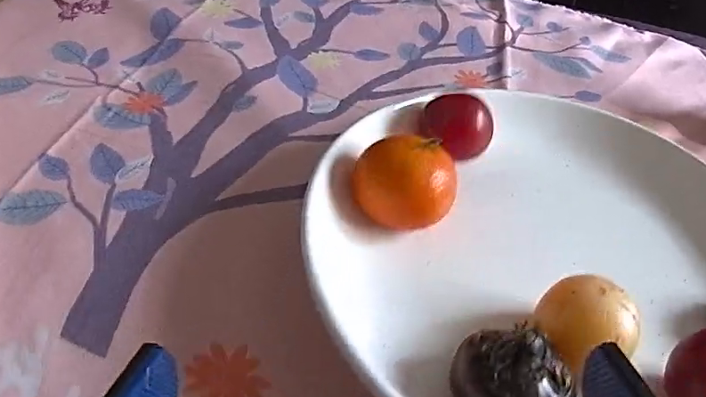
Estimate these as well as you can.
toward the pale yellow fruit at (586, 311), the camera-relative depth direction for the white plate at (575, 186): closer
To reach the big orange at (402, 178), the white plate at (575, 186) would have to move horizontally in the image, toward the left.
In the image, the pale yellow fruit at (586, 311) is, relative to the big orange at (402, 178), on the right.
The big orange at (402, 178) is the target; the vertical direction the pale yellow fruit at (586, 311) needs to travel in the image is up.
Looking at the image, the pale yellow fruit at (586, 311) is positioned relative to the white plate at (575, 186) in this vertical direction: down.
